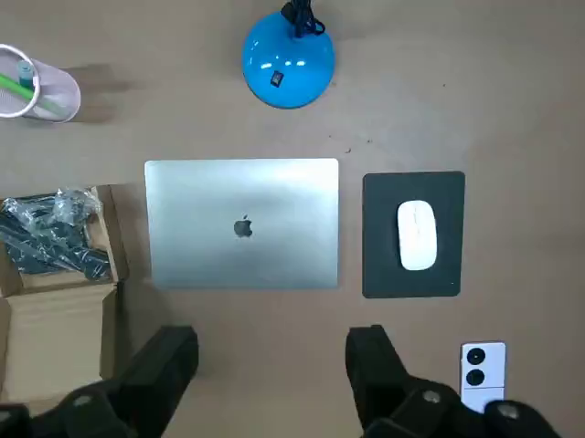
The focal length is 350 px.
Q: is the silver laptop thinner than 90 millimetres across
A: No
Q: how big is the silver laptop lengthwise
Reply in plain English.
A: 303 millimetres.
